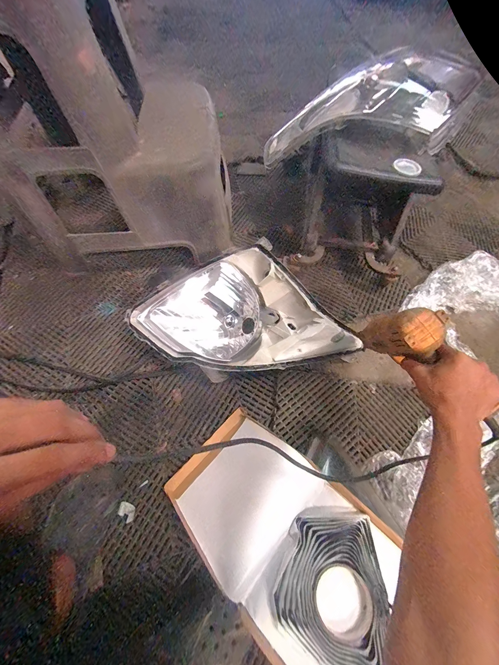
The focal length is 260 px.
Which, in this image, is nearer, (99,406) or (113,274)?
(99,406)

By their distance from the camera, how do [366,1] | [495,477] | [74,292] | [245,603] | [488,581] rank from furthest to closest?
[366,1]
[74,292]
[495,477]
[245,603]
[488,581]

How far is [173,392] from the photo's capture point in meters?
0.644

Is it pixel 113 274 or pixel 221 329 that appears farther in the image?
pixel 113 274

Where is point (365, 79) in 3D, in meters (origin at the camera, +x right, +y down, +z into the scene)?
(0.241, -0.524, 0.536)

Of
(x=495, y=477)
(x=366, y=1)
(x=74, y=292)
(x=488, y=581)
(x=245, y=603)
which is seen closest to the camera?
(x=488, y=581)

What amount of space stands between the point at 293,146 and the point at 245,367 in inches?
20.56

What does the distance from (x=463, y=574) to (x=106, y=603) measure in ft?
1.804

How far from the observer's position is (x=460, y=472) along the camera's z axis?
0.282 meters

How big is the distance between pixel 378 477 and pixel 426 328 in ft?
1.240

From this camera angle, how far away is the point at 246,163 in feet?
3.154

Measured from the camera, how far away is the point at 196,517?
0.473 meters

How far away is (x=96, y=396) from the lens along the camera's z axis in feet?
2.045

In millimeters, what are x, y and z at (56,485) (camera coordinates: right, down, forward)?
(-350, 279, 470)

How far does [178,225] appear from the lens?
26.03 inches

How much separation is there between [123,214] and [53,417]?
58.9 cm

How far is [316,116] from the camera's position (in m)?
0.573

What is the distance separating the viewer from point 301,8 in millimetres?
1389

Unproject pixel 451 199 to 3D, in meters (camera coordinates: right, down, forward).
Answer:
(0.759, -0.499, 0.973)

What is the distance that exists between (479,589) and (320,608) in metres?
0.295

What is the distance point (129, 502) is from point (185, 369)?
29.9 cm

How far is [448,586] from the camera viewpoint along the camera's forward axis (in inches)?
8.62

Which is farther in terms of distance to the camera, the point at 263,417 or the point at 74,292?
the point at 74,292
